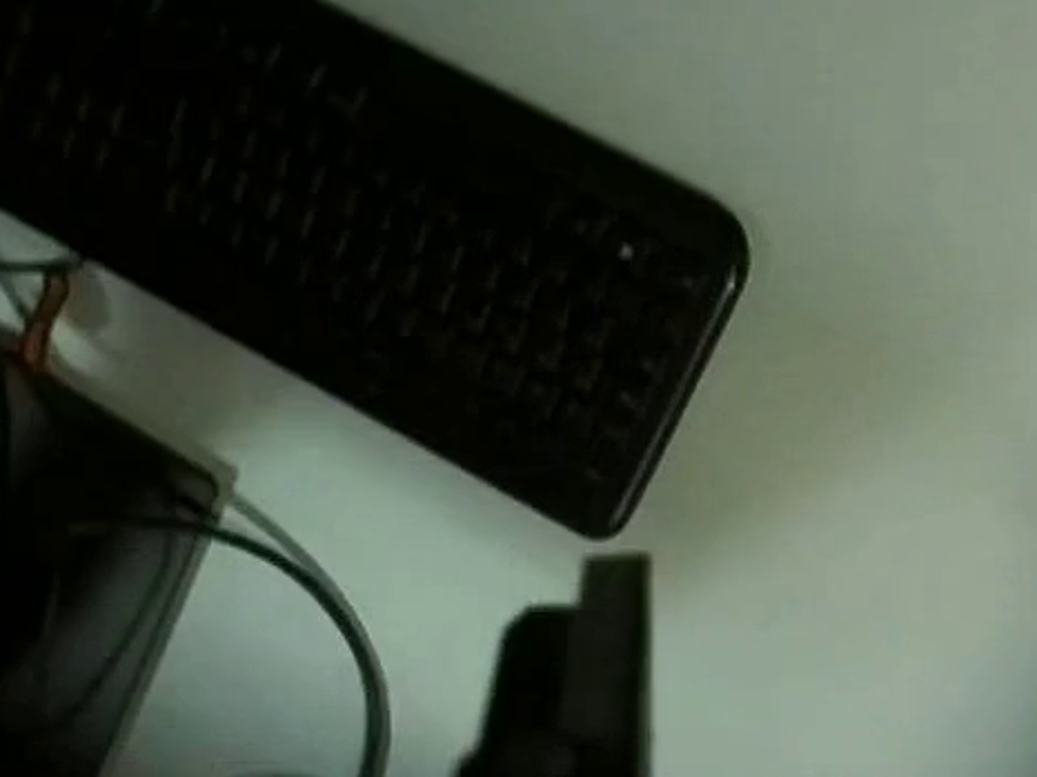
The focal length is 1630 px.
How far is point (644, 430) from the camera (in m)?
0.737
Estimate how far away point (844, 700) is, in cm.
75.5
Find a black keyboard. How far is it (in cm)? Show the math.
Pixel: (288, 183)
Edge pixels: (206, 324), (358, 21)
Apparent size = √((358 − 206)² + (324 − 21)²) = 339 px
True size ≈ 16.3 cm
Depth = focal length × true size / apparent size = 1630 × 16.3 / 339 = 78.4 cm
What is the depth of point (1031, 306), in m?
0.693
